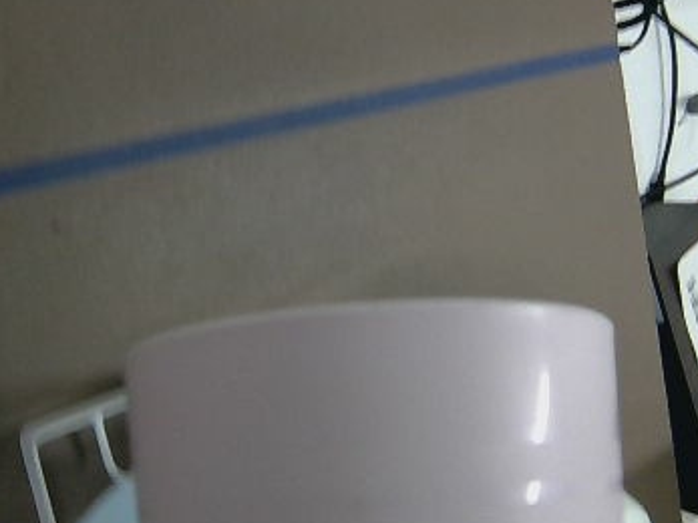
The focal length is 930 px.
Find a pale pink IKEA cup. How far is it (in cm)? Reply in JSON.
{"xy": [379, 491], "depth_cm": 10.9}
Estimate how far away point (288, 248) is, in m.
0.407
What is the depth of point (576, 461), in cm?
12.1
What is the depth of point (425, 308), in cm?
11.3
